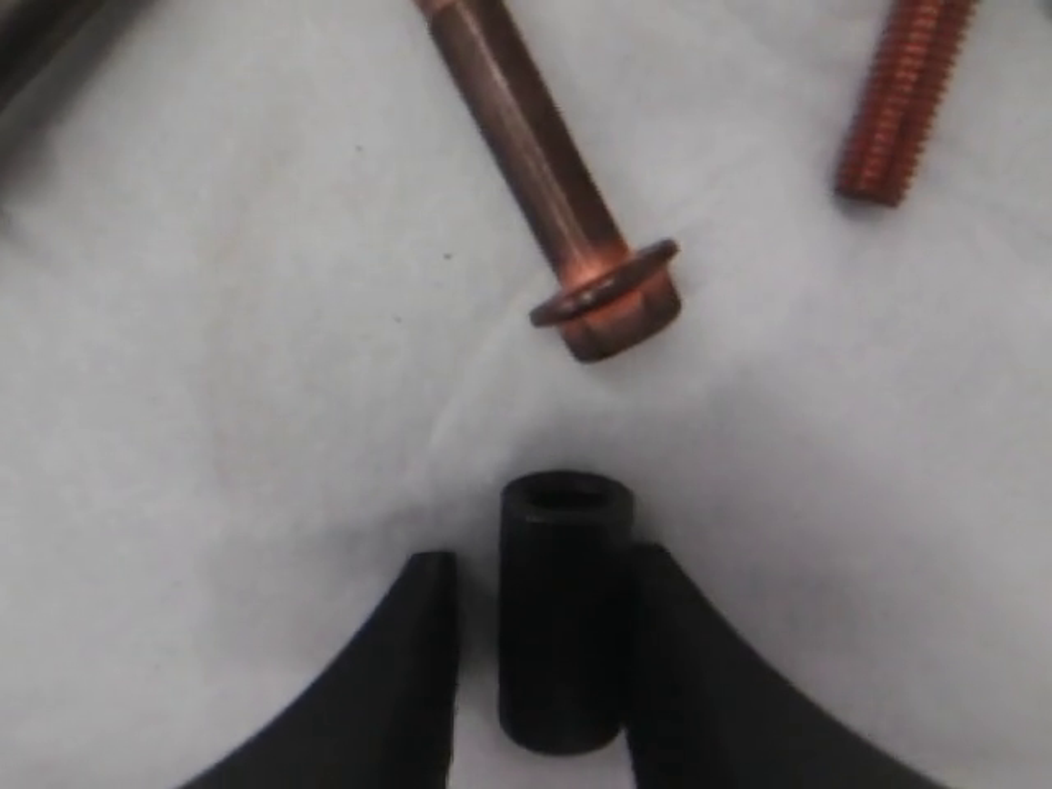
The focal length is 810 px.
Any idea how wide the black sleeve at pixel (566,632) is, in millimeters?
17 mm.
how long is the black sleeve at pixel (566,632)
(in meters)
0.036 m.
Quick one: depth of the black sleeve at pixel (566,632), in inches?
4.0 in.
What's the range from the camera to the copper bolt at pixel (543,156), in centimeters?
9.4 cm.
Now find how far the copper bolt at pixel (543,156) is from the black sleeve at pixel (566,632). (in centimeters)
5.8 cm.
